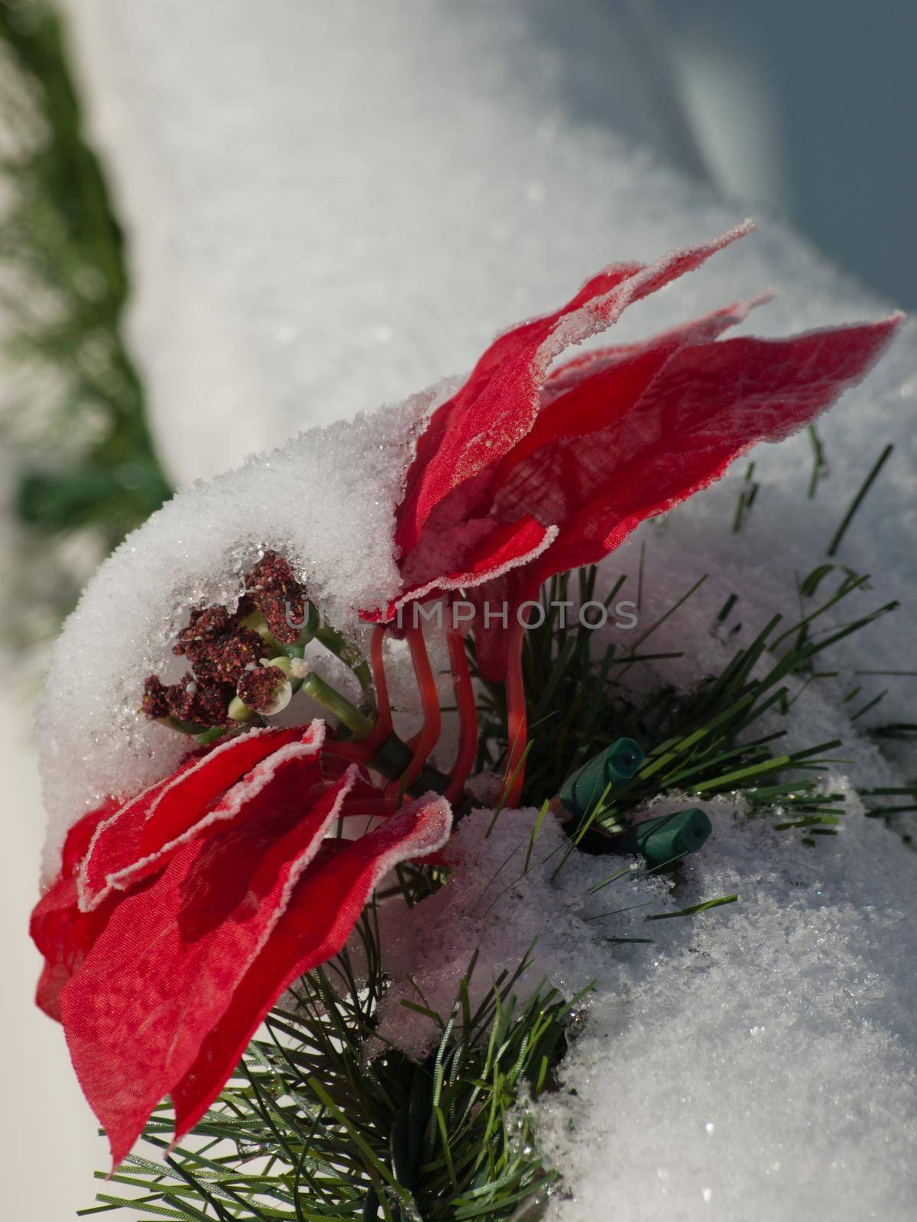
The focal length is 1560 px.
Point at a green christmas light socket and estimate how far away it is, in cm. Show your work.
Pixel: (666, 836)
Endpoints: (617, 849), (712, 825)
Apparent span = √((712 - 617)² + (849 - 825)²) = 98 px
Real span ≈ 1.8 cm
Distance = focal length · real span / apparent span = 1560 · 1.8 / 98 = 28.7 cm
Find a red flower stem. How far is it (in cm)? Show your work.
Pixel: (516, 718)
Endpoints: (511, 808), (516, 622)
Apparent span = √((516 - 511)² + (808 - 622)²) = 186 px
Real span ≈ 3.5 cm
Distance = focal length · real span / apparent span = 1560 · 3.5 / 186 = 29.4 cm
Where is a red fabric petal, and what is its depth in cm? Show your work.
Pixel: (189, 945)
Endpoints: (89, 1103), (313, 751)
Apparent span = √((313 - 89)² + (1103 - 751)²) = 417 px
Real span ≈ 7.0 cm
Distance = focal length · real span / apparent span = 1560 · 7.0 / 417 = 26.2 cm
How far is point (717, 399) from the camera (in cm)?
29.4
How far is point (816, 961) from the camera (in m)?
0.282
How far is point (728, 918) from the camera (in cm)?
28.9
